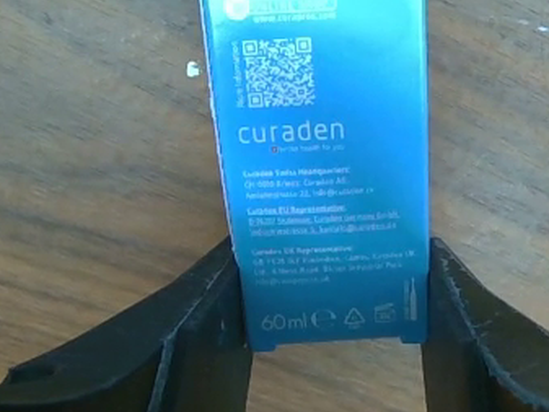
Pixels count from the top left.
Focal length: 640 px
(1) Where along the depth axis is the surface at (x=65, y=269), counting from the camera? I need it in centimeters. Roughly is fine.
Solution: 16 centimeters.
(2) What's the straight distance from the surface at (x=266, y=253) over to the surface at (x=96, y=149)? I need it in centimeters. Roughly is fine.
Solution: 5 centimeters.
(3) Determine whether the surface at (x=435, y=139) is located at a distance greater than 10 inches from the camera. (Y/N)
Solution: N.
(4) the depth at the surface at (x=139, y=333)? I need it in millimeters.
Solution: 95 millimeters.
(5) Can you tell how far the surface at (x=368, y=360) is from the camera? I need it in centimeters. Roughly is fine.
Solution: 17 centimeters.
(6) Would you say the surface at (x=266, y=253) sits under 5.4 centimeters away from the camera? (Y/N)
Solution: N.
